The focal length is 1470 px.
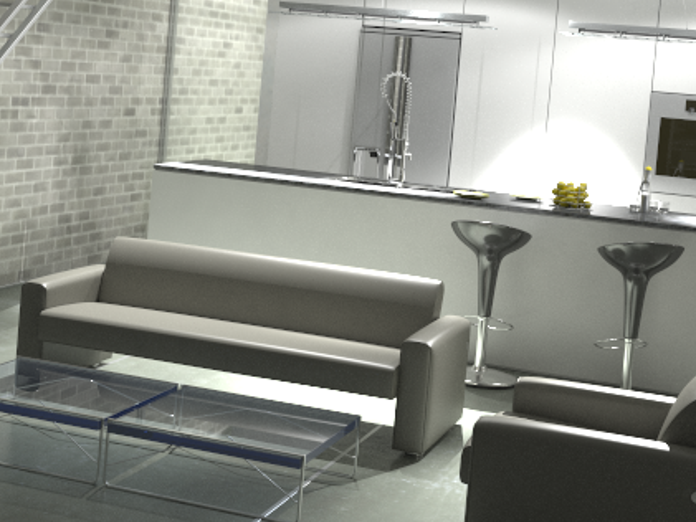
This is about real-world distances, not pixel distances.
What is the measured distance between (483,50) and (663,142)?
4.68 ft

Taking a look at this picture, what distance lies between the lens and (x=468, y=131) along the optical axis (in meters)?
10.8

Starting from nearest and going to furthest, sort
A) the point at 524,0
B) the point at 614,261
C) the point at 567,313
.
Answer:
1. the point at 614,261
2. the point at 567,313
3. the point at 524,0

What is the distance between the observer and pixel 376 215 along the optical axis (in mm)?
9072

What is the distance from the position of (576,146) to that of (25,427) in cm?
528

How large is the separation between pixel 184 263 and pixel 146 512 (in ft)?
7.46

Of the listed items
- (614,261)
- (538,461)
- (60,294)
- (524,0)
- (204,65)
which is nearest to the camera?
(538,461)

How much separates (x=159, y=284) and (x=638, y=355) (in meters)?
2.88

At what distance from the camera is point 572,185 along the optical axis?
29.6 ft

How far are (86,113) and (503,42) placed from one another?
10.3 feet

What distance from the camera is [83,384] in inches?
251

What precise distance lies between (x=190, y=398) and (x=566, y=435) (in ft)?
5.91

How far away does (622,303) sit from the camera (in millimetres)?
8699

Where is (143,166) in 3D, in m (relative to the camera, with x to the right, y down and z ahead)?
(-1.68, -0.78, 11.95)

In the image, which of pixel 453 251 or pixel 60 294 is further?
pixel 453 251

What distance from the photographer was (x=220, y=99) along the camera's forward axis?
12.0m

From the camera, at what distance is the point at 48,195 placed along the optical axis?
10.5m

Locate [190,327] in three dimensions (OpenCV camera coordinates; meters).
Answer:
(-0.75, 0.32, 7.02)

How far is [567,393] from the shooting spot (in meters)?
5.97

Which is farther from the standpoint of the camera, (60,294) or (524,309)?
(524,309)

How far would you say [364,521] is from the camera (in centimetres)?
577

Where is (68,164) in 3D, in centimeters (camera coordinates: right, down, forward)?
(-206, -71, 1069)

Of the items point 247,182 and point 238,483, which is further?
point 247,182
